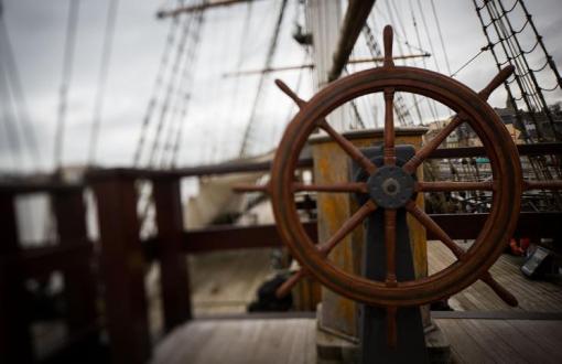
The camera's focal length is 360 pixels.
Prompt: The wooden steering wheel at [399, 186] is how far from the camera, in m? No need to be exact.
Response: 1.36 m

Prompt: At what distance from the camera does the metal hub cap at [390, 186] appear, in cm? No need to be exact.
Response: 136 cm

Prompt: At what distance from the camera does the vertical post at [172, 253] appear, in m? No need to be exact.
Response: 2.37 m

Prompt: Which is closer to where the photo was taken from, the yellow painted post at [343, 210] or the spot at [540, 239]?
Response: the spot at [540, 239]

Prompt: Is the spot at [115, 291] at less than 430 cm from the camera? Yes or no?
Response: yes

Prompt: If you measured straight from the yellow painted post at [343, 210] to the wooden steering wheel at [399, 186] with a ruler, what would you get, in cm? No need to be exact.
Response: 50 cm

